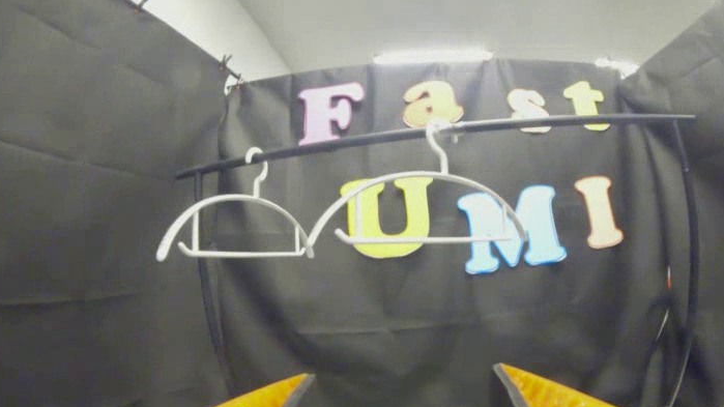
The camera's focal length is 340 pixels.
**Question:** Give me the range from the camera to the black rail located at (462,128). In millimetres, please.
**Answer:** Somewhere near 462 mm.

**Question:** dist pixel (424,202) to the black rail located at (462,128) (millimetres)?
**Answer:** Just about 616 mm.

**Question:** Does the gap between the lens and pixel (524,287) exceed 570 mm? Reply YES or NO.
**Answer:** YES

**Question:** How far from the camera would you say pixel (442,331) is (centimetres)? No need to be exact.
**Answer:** About 89 cm from the camera.

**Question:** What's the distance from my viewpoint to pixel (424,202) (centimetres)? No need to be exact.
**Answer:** Depth: 106 cm.

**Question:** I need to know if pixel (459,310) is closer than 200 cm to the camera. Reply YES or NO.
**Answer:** YES

